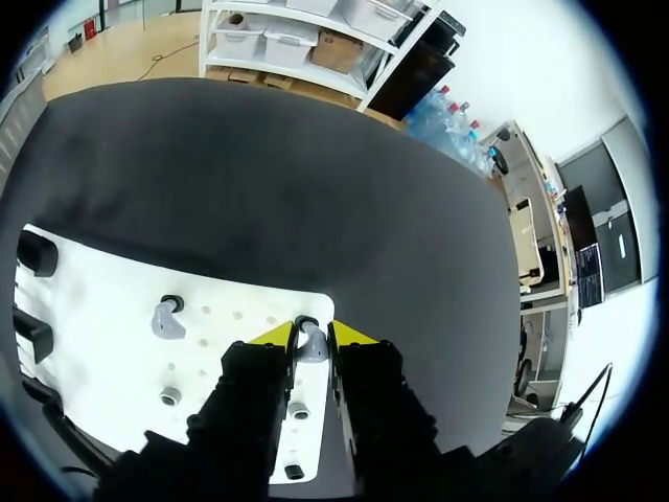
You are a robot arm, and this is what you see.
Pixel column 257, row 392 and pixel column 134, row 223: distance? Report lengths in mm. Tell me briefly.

The distance is about 135 mm.

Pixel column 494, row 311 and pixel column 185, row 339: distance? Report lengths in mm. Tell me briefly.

The distance is about 331 mm.

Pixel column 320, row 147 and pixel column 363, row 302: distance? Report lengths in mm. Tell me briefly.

The distance is about 131 mm.

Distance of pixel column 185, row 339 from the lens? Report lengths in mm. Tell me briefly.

Roughly 102 mm from the viewpoint.

